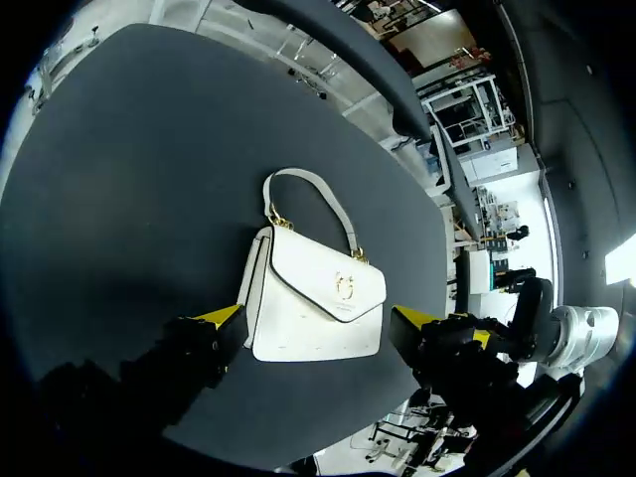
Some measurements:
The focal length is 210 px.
What depth does the camera see pixel (473, 120) at (meters)? Leave out the unit. 2.478
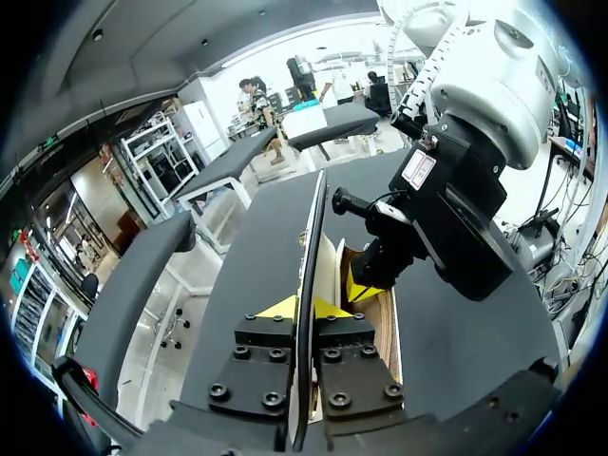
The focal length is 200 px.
What depth does the camera see pixel (180, 356) at (meters)? Leave out the unit. 1.088
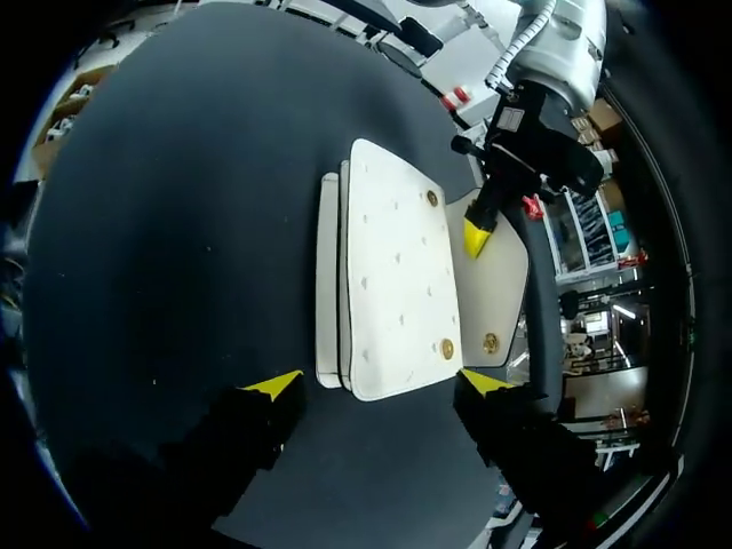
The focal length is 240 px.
What depth does the camera see pixel (206, 256) at (meters)? Leave out the unit. 0.136
